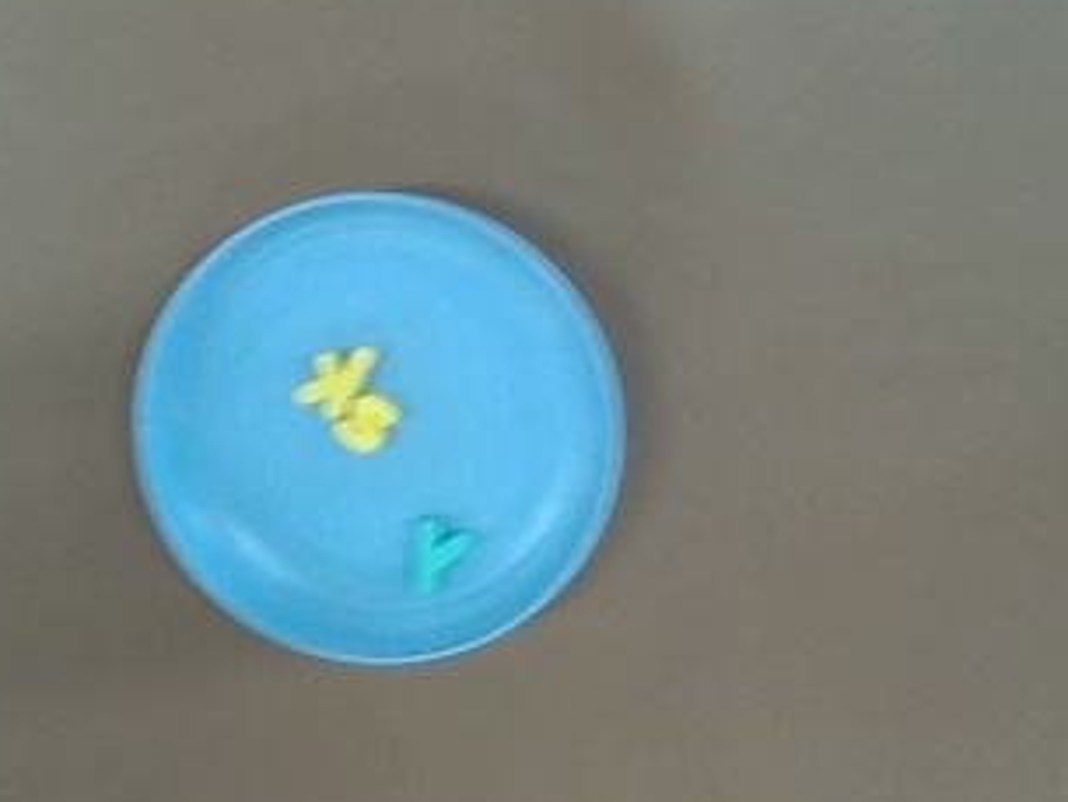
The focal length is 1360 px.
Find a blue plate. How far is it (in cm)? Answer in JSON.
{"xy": [267, 327], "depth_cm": 55.7}
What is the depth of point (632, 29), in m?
0.514
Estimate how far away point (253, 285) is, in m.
0.549
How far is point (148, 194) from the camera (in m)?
0.547
